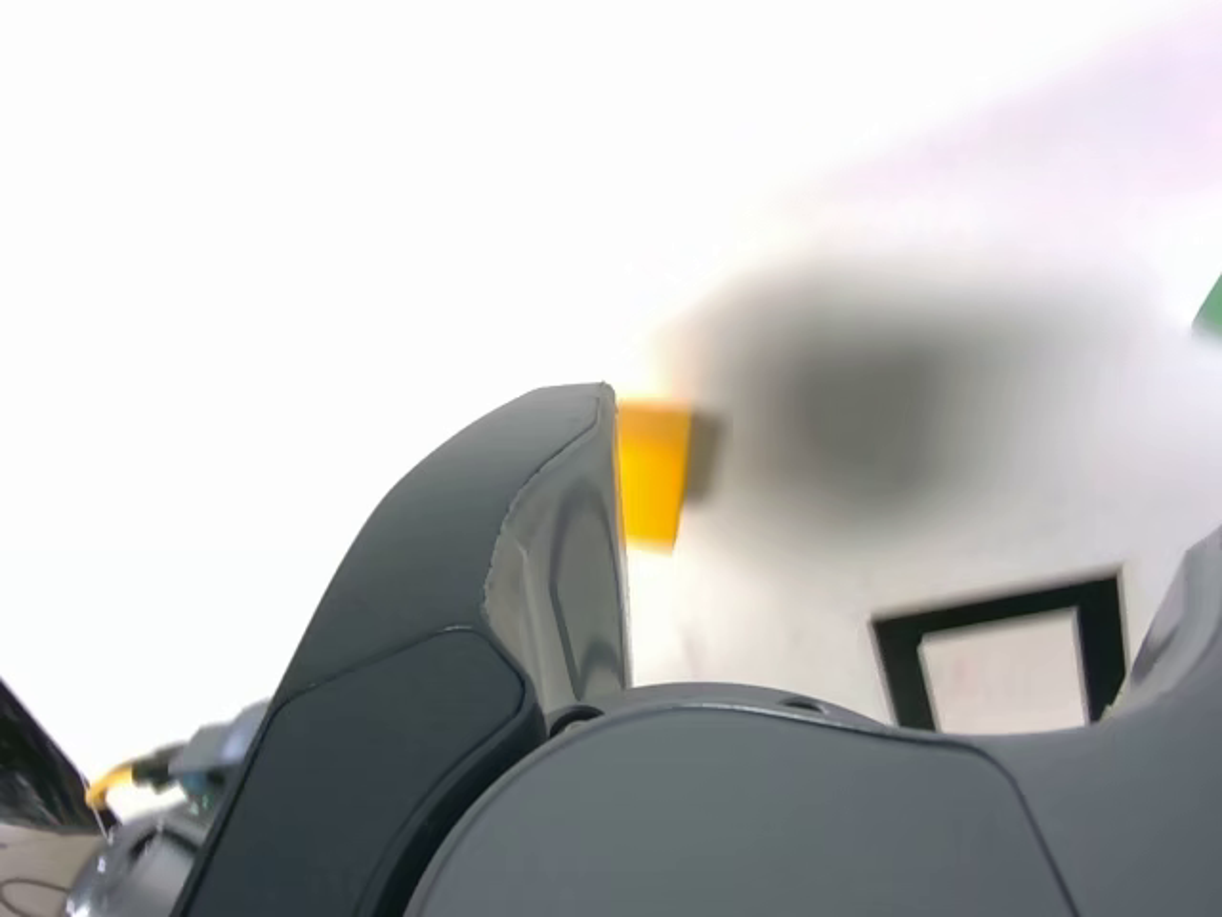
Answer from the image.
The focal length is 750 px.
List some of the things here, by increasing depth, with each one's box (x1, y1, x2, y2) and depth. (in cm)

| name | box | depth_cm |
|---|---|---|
| green block | [1195, 277, 1222, 332] | 24.2 |
| yellow block | [617, 403, 691, 550] | 26.5 |
| black square frame | [873, 575, 1127, 730] | 29.9 |

